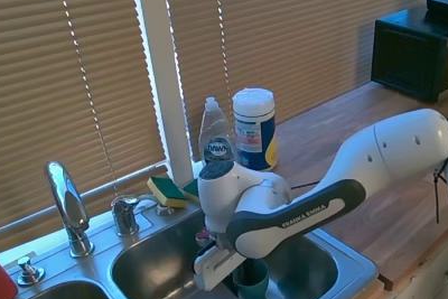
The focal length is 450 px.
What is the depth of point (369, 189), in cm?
75.3
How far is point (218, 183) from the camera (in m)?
0.832
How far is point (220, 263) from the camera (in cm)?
93.1
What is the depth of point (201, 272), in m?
0.894
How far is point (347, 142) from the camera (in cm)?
77.9
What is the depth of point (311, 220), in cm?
75.7
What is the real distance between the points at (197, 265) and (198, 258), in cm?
1.6
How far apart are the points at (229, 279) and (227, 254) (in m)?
0.073
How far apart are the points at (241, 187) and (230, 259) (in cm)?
18.9
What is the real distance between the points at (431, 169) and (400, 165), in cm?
6.9
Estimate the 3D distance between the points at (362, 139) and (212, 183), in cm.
28.8
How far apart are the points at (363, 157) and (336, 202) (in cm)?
8.6
